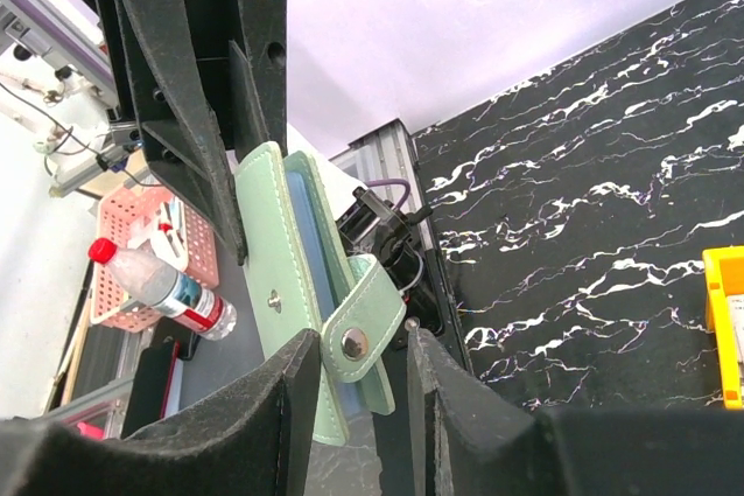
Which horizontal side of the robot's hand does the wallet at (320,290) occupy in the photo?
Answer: left
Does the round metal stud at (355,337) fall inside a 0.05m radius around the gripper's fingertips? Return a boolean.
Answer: True
